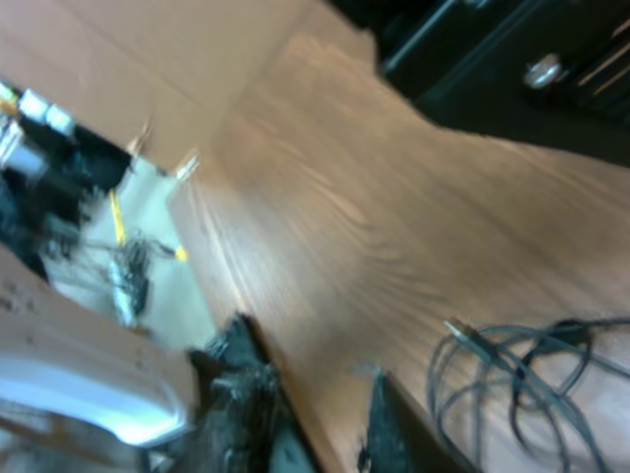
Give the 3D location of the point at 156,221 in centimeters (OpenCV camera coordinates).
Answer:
(-107.9, -10.4, 294.2)

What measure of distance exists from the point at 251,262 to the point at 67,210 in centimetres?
371.9

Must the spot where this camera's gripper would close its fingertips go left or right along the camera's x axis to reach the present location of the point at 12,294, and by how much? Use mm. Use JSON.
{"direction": "left", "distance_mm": 161}

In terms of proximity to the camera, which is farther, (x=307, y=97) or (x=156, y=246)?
(x=156, y=246)

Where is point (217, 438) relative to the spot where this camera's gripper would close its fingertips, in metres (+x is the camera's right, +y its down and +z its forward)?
(-0.017, -0.005, -0.032)

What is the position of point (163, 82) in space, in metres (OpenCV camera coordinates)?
(-0.267, -0.273, 0.756)

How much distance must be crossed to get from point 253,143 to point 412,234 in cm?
38.9

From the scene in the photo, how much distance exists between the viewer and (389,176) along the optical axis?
510 millimetres

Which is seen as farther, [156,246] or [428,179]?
[156,246]

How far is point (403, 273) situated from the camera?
1.462ft

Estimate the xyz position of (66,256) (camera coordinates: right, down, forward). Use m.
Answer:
(-2.113, 0.173, 3.666)

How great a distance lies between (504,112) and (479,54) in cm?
1.5

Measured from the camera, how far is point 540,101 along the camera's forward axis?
0.270 feet

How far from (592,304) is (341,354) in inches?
9.59

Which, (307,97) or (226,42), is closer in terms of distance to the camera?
(307,97)

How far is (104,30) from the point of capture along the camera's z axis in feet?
2.216

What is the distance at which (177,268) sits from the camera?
261.5 cm

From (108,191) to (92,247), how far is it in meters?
0.518

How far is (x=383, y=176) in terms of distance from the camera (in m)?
0.514

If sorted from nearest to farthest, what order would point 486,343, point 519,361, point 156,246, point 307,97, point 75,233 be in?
point 519,361
point 486,343
point 307,97
point 156,246
point 75,233

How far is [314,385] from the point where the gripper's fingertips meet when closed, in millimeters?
396

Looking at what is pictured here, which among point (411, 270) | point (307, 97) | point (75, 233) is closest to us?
point (411, 270)

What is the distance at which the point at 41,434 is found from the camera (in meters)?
1.904

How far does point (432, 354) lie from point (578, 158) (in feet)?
0.724

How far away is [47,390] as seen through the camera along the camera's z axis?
0.258 meters

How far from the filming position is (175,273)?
260.1cm

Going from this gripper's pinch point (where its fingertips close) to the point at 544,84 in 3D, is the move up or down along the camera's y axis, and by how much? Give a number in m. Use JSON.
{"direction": "up", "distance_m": 0.063}
